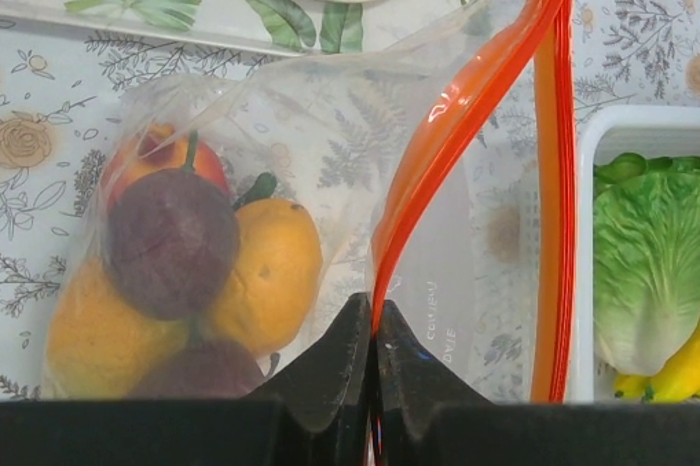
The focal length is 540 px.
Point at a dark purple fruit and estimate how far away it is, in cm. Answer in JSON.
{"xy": [173, 231], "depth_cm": 24.9}
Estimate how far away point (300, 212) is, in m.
0.305
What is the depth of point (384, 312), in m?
0.126
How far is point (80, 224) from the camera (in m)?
0.300
